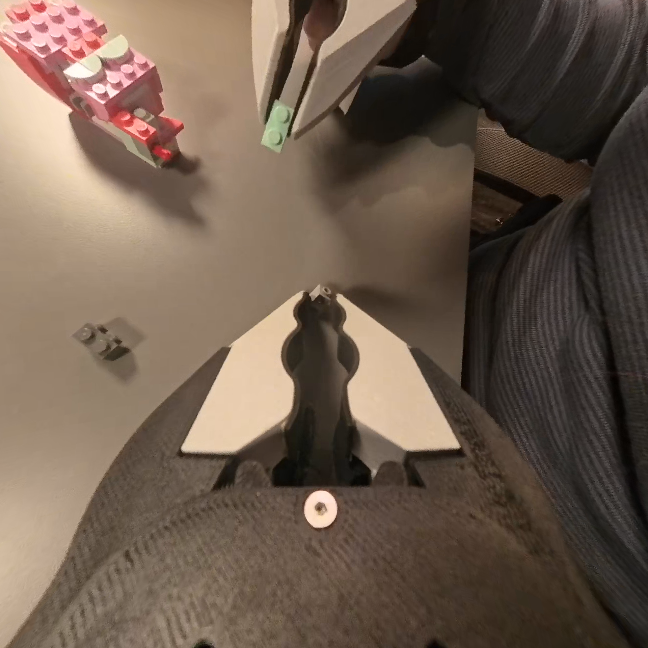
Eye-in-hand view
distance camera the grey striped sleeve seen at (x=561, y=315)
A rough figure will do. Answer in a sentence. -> The camera sees the grey striped sleeve seen at (x=561, y=315) at a depth of 16 cm.
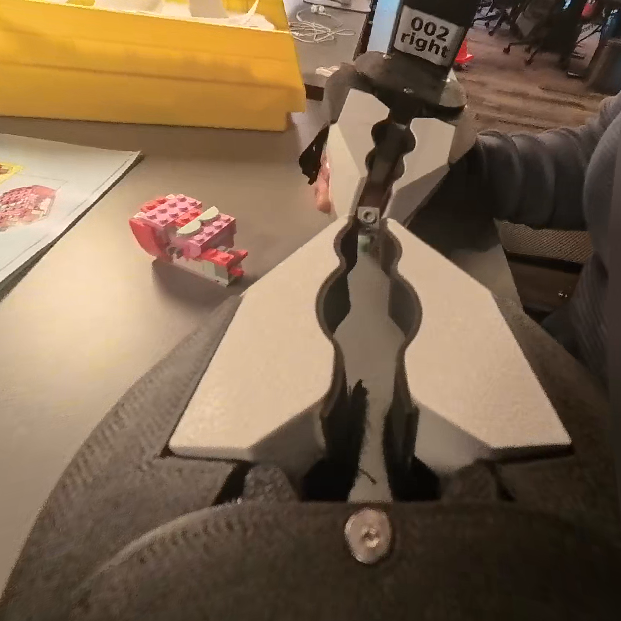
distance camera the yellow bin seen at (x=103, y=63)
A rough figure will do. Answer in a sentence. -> The camera sees the yellow bin seen at (x=103, y=63) at a depth of 36 cm.
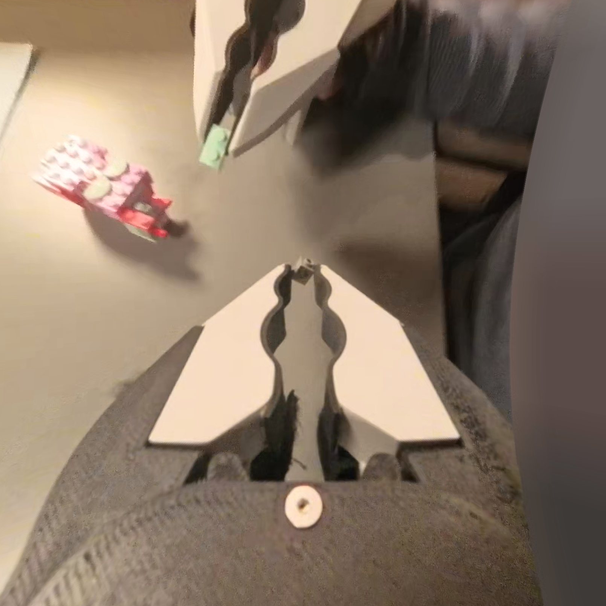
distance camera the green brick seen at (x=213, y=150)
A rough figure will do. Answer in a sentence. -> The camera sees the green brick seen at (x=213, y=150) at a depth of 12 cm.
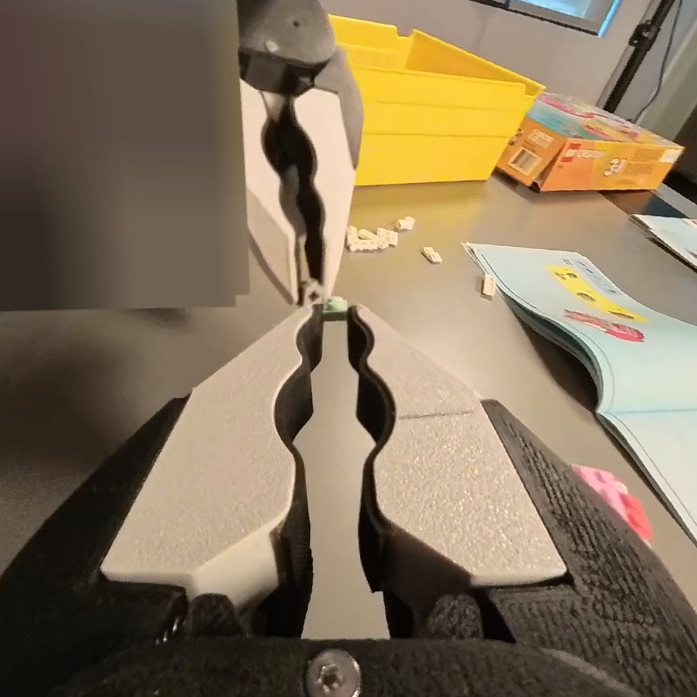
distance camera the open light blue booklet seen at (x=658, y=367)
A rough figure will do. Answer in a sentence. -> The camera sees the open light blue booklet seen at (x=658, y=367) at a depth of 29 cm.
